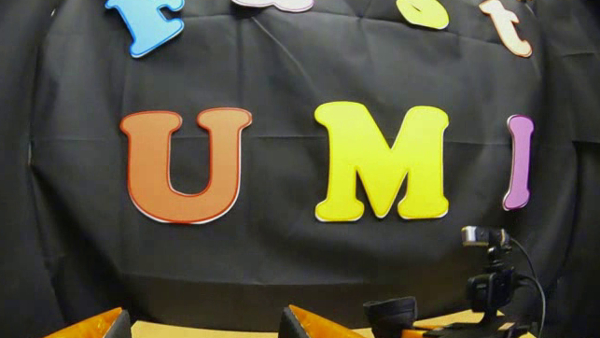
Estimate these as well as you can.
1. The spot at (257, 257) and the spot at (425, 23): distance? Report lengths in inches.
About 35 inches.
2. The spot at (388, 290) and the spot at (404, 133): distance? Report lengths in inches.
About 17 inches.
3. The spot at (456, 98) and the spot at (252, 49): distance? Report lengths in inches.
About 22 inches.
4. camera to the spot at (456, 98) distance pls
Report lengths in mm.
That's 738 millimeters.
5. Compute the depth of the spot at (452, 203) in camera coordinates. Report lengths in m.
Somewhere near 0.73 meters.
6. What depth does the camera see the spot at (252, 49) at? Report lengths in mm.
Somewhere near 697 millimeters.
